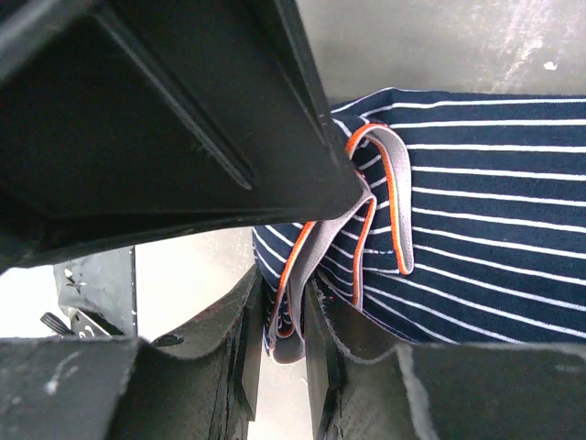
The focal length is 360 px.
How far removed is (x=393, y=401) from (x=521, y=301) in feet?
0.265

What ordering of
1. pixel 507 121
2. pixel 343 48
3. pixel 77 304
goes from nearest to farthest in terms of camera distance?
pixel 507 121
pixel 343 48
pixel 77 304

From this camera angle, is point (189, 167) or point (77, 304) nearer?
point (189, 167)

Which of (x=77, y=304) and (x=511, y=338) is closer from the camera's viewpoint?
(x=511, y=338)

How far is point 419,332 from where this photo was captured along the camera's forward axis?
4.70 inches

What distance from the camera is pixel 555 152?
9.1 centimetres

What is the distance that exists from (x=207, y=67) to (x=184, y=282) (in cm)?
17.4

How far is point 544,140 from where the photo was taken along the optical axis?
0.092 m

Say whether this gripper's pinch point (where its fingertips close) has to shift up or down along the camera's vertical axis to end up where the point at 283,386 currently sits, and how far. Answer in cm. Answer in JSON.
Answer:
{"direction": "down", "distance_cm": 6.6}

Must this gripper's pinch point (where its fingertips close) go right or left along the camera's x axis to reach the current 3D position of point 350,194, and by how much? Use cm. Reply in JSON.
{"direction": "right", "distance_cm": 2.0}

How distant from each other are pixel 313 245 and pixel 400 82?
0.061 meters

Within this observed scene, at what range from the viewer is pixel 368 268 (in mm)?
123

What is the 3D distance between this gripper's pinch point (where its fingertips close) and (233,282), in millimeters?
52

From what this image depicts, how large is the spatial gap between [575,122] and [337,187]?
0.202 feet

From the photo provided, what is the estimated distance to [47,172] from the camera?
0.062 m

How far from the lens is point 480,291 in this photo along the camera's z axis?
10.6 centimetres

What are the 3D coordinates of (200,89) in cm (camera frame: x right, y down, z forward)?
(-1.7, -2.4, 6.4)

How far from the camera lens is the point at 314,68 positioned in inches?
2.70

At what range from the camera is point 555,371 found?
0.033 m

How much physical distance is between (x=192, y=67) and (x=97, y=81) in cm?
1.5

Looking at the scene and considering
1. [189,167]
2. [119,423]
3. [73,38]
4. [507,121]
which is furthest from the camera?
[507,121]

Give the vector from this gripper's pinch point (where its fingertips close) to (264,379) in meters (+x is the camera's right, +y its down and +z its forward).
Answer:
(-0.012, 0.065, 0.047)

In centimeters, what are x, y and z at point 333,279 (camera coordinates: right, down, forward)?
(1.5, 2.0, 13.1)

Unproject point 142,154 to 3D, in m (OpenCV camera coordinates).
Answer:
(-0.028, -0.013, 0.067)

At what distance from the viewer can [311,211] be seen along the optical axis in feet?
0.320

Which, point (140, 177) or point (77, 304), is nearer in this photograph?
point (140, 177)

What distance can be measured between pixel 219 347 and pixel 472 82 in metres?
0.102
